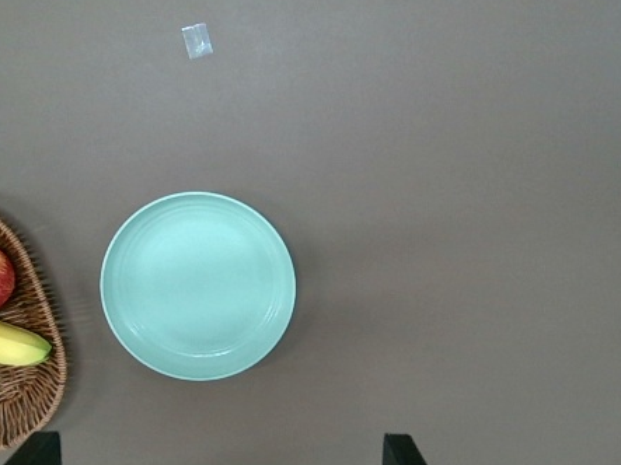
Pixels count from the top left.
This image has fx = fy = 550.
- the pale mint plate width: 0.197 meters
